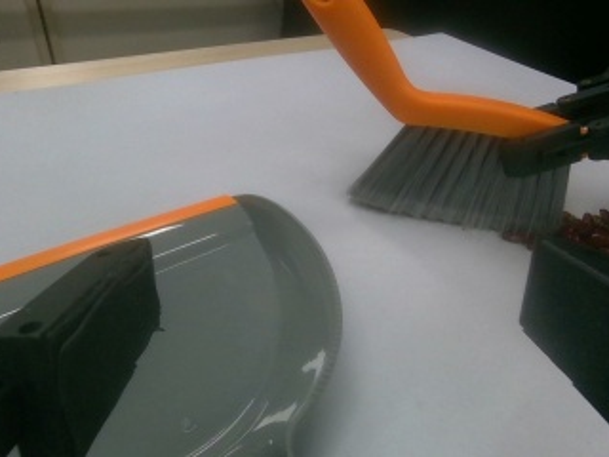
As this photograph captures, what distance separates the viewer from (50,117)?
303 millimetres

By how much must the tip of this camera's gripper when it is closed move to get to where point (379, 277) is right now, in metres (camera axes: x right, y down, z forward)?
(0.033, 0.019, 0.114)

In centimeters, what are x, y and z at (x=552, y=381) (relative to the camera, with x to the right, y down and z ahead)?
(11.6, 7.1, 19.2)

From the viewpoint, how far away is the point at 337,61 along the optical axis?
485 mm

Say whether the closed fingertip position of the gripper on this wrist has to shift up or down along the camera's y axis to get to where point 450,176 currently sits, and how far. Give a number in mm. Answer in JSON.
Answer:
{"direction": "up", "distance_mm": 42}

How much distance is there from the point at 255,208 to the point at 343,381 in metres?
0.106

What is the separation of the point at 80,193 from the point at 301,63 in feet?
0.996

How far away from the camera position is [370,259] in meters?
0.237

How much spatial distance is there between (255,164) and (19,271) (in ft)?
0.523

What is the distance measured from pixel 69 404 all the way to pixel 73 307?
1.4 cm

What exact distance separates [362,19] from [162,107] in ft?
0.645

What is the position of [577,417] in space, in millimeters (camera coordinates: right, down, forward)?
(119, 83, 180)

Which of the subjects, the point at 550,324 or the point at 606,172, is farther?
the point at 606,172

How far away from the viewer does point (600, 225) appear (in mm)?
289

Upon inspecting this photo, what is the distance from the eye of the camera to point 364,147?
338mm

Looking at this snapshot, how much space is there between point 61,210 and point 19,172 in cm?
5.0

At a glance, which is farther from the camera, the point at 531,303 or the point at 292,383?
the point at 292,383

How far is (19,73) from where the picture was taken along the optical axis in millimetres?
390

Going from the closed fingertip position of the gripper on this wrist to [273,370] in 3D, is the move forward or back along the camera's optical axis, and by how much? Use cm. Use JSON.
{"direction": "forward", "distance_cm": 6.2}

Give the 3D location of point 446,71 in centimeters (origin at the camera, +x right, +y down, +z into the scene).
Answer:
(17.8, -19.8, 52.1)

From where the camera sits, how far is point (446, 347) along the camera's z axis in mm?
198

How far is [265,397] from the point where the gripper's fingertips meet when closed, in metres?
0.084

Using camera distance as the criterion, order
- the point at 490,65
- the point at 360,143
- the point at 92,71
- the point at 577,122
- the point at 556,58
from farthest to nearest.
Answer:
the point at 556,58 > the point at 490,65 > the point at 92,71 > the point at 360,143 > the point at 577,122

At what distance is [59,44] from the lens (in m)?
1.256

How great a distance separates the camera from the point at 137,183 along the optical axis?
260 millimetres

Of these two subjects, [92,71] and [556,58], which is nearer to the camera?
[92,71]

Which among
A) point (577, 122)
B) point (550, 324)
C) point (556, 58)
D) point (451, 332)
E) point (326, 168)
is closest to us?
point (550, 324)
